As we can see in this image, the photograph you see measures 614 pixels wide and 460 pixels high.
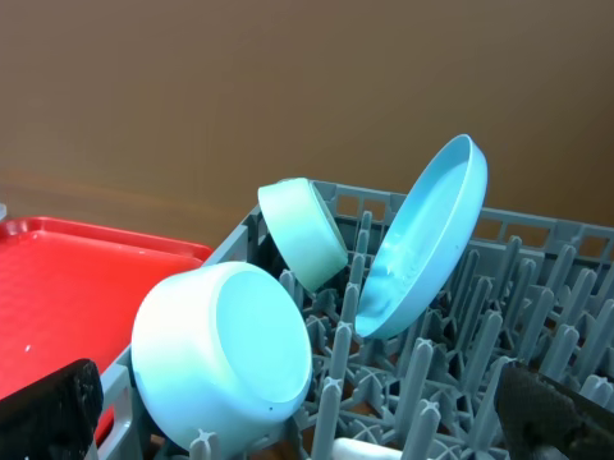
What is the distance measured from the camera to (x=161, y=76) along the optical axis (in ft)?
1.99

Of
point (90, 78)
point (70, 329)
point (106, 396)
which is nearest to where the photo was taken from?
point (106, 396)

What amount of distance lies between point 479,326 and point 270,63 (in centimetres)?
42.6

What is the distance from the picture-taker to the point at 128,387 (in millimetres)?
216

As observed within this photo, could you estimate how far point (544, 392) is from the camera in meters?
0.08

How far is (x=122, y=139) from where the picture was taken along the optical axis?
0.66 meters

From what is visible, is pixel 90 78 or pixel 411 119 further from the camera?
pixel 90 78

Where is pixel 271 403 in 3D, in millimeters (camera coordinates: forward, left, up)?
(226, 19, -95)

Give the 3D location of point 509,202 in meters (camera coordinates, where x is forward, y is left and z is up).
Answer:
(0.582, -0.283, 0.038)

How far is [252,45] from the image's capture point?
567 mm

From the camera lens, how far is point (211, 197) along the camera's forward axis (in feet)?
2.19

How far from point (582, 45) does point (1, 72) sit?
83.4 centimetres

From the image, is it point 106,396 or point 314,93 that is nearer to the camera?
point 106,396

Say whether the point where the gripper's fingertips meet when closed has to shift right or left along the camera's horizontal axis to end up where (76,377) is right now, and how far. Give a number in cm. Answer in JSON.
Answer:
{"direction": "left", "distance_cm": 4.5}

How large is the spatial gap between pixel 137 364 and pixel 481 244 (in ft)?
1.33

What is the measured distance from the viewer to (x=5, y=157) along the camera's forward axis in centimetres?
71.3

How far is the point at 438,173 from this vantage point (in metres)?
0.40

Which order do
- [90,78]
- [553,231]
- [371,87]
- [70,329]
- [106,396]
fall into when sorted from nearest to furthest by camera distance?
[106,396] → [70,329] → [553,231] → [371,87] → [90,78]

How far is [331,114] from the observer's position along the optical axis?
0.58m

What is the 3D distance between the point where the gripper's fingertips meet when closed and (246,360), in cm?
13.9

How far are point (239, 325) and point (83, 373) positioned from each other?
15.1 cm

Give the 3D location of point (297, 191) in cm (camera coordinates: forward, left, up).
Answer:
(38.1, 0.9, 3.6)

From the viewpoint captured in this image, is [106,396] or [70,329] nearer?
[106,396]

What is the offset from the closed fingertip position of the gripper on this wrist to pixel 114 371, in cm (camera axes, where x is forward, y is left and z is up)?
(11.3, 9.6, -3.7)

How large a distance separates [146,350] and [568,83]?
560mm

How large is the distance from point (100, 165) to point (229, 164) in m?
0.23

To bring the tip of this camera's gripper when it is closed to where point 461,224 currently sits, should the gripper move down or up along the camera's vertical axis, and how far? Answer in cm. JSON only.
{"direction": "up", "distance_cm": 3.8}
